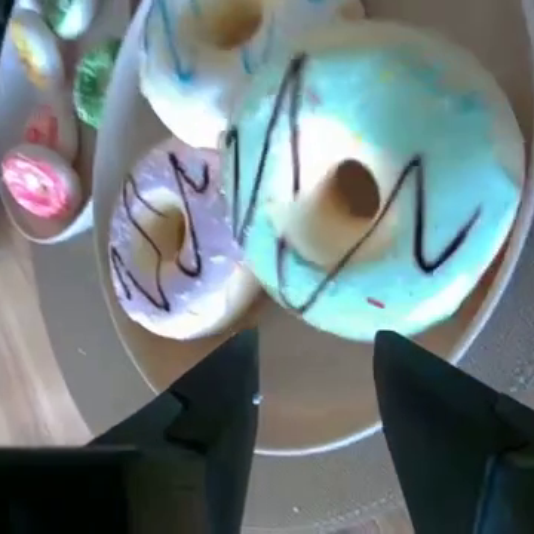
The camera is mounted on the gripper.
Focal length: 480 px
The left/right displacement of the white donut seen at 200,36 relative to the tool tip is 39 millimetres to the left.
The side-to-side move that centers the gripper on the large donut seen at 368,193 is 13 millimetres to the right.
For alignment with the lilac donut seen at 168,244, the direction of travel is left.
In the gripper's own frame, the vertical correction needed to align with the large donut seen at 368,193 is 31 millimetres up.
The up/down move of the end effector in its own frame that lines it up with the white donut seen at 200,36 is 75 millimetres up.
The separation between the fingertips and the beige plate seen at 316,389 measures 80 millimetres.
